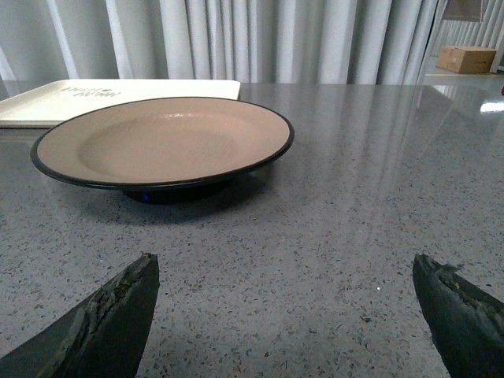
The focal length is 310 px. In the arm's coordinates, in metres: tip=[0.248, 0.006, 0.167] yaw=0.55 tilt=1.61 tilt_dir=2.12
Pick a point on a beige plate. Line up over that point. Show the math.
Beige plate: pixel (158, 143)
Spot straight below the gripper: below the image
Error right in the image ≈ -0.109 m
Error up in the image ≈ 0.243 m
Image right, in the arm's axes = (cos(yaw), sin(yaw)) = (cos(0.55), sin(0.55)) = (0.853, 0.523)
Image up, in the arm's axes = (-sin(yaw), cos(yaw)) = (-0.523, 0.853)
Move = error right × image right + error up × image up = -0.109 × (0.853, 0.523) + 0.243 × (-0.523, 0.853) = (-0.220, 0.150) m
New position = tip + move = (0.248, 0.006) + (-0.220, 0.150) = (0.028, 0.156) m
Length of the move = √((-0.220)² + 0.150²) = 0.266 m
Lined up before the move (within 0.02 m)? 0.266 ≥ 0.02, so no
